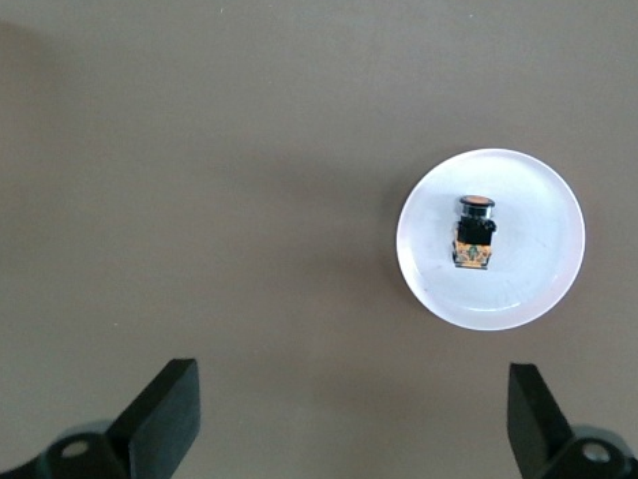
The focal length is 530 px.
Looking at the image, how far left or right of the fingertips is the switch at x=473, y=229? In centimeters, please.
9.0 centimeters right.

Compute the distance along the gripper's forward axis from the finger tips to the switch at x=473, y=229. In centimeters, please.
33.7 centimeters.

